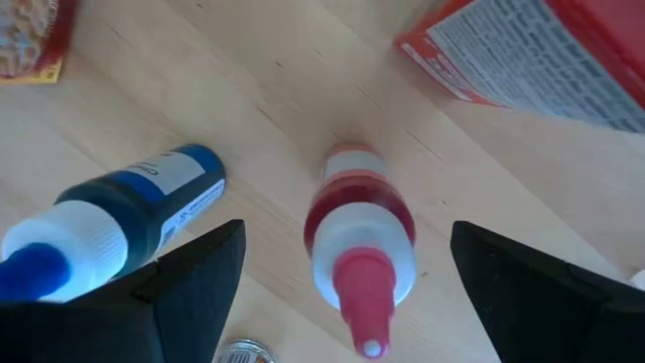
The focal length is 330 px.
To bring the jaws onto the red box at column 533, row 50 vertically in the wrist view, the gripper should travel 6 centimetres up.
Measured from the fingertips, the small red bottle at column 359, row 232 is 3 centimetres away.
Right now, the blue bottle at column 120, row 218 is 7 centimetres from the gripper tips.
From where the picture was taken, the red box at column 533, row 50 is about 6 centimetres away.
The lateral move that lines the hand up with the red box at column 533, row 50 is 3 centimetres right.
